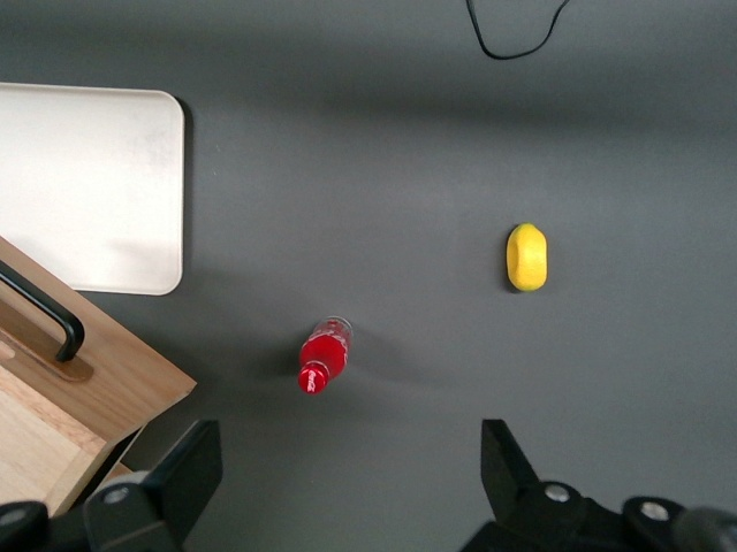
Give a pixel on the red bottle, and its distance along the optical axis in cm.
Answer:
(323, 357), 46.0 cm

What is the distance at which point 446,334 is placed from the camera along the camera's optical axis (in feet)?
1.993

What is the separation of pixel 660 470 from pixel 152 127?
33.33 inches

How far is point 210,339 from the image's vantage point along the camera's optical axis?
616mm

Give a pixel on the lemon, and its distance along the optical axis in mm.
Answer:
(527, 257), 545 mm

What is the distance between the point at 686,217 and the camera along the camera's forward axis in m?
0.585

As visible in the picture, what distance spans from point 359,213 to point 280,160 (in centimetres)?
12.6

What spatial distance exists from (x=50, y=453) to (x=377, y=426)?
0.384m

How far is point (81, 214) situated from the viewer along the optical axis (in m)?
0.600

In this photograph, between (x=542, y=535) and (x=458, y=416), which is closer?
(x=542, y=535)

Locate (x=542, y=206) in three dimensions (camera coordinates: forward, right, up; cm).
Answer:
(58.7, 22.4, 9.3)

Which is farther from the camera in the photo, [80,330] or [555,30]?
[555,30]

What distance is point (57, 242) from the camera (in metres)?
0.604

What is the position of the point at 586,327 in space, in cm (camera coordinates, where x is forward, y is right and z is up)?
(60.2, 29.0, -6.9)

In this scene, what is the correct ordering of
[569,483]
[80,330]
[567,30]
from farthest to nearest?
[569,483] → [567,30] → [80,330]

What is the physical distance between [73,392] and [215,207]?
323mm

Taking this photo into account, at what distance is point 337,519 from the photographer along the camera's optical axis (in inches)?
25.20

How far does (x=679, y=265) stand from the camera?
0.591 m

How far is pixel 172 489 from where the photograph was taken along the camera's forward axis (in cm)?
10.8
